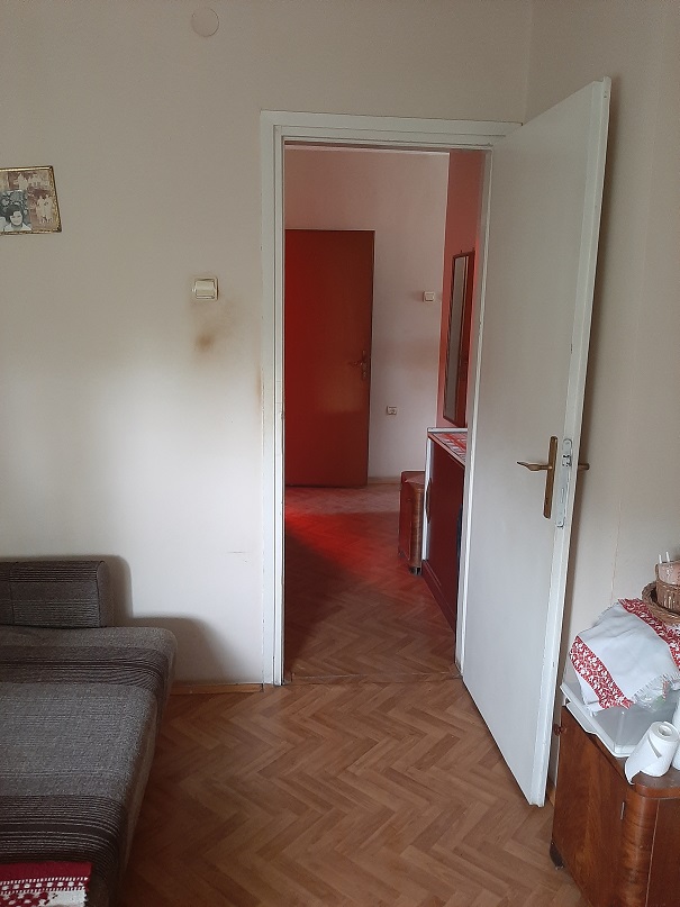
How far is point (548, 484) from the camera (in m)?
1.875
